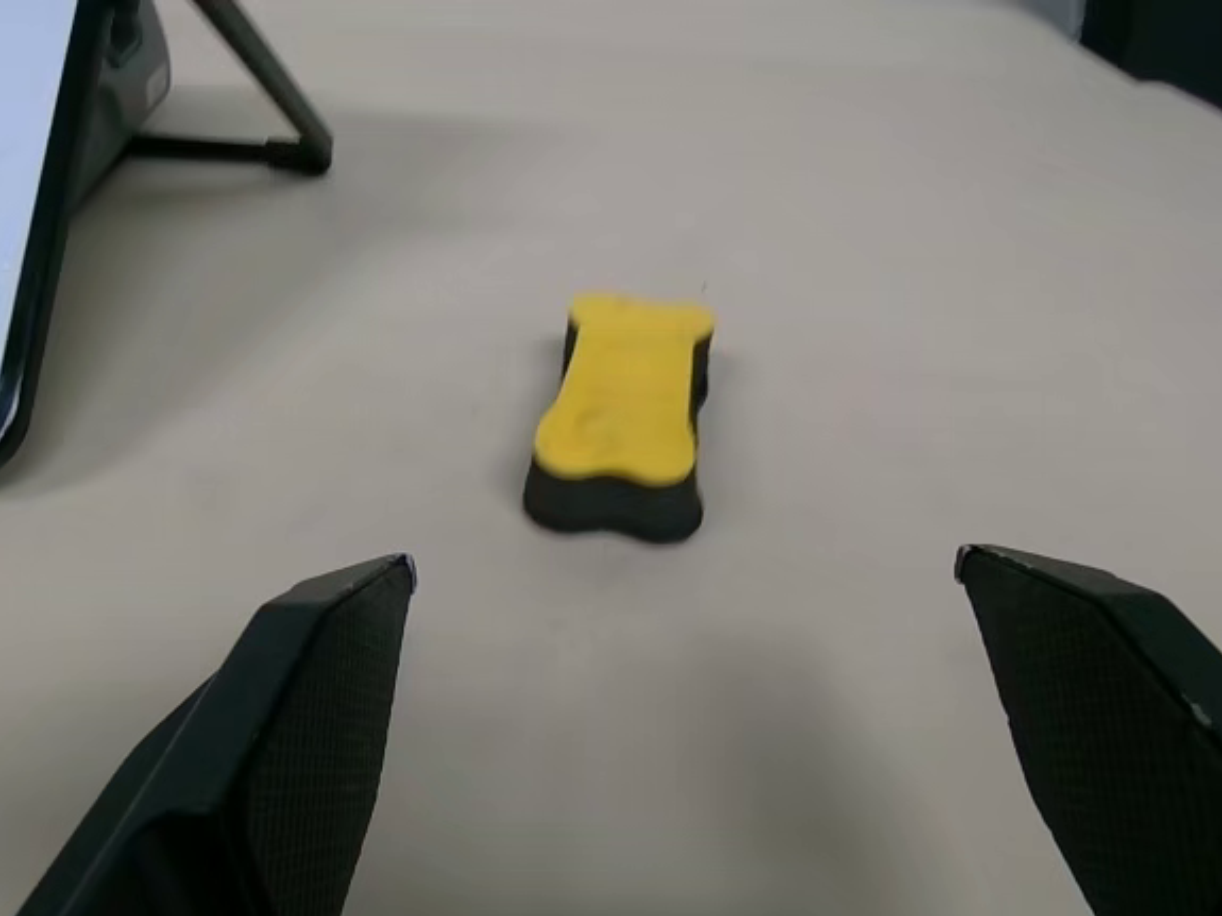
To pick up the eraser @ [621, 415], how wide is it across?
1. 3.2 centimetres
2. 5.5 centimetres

1.

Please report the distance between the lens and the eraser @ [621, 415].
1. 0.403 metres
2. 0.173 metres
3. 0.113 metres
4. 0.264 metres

2.

